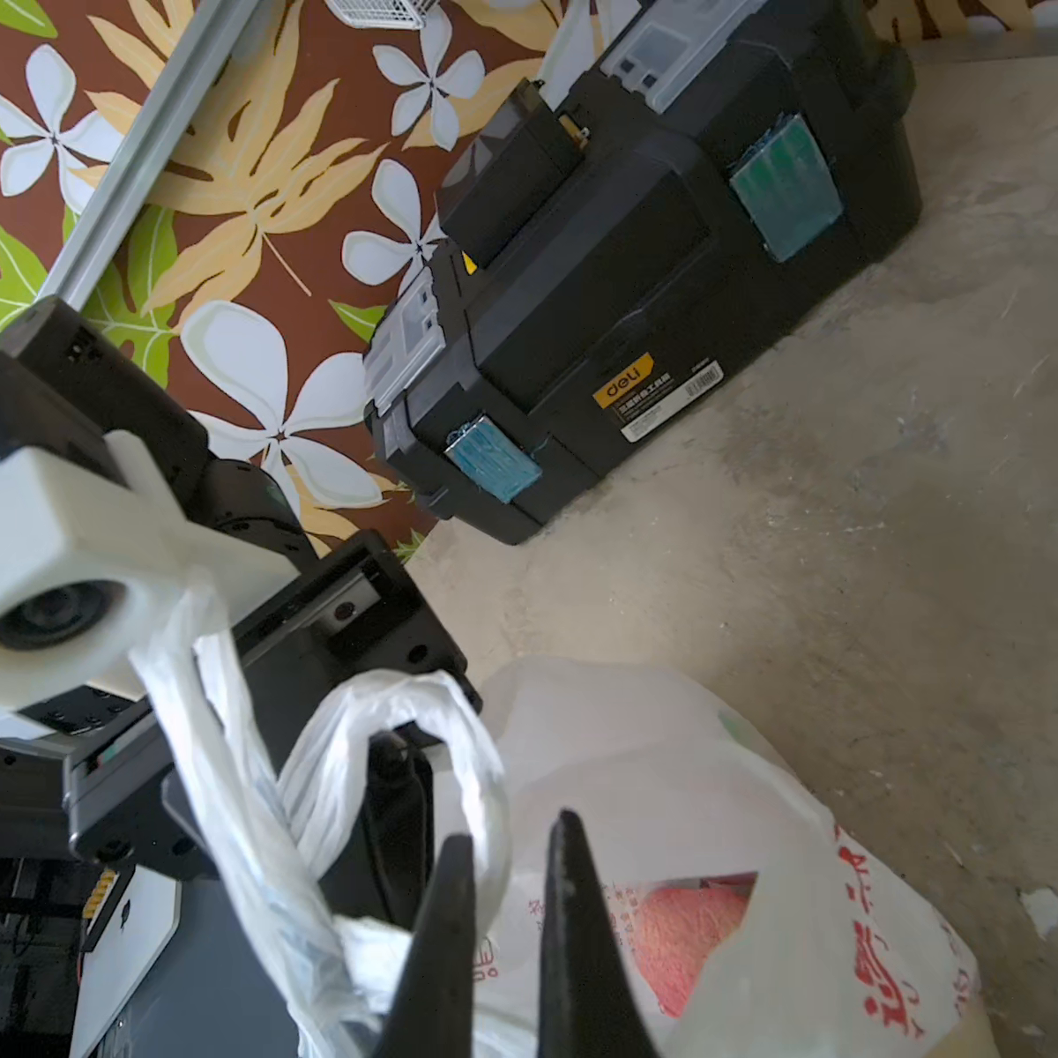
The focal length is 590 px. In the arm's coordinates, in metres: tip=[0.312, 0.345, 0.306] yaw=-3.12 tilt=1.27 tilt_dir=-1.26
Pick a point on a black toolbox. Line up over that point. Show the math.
Black toolbox: pixel (735, 192)
Spot straight below the gripper: (927, 989)
Error right in the picture: about 0.083 m (as if seen from straight overhead; perspective puts the point's pixel left of the landing spot)
Error up in the picture: about 0.360 m
Picture right, in the arm's axes = (cos(yaw), sin(yaw)) = (cos(-3.12), sin(-3.12)) = (-1.000, -0.022)
Picture up, in the arm's axes = (-sin(yaw), cos(yaw)) = (0.022, -1.000)
Move = error right * picture right + error up * picture up = 0.083 * (-1.000, -0.022) + 0.360 * (0.022, -1.000) = (-0.075, -0.362) m
Target = tip + move = (0.312, 0.345) + (-0.075, -0.362) = (0.237, -0.017) m
Length of the move = sqrt((-0.075)^2 + (-0.362)^2) = 0.370 m
Lined up to begin with (within 0.02 m)? 0.370 >= 0.02, so no
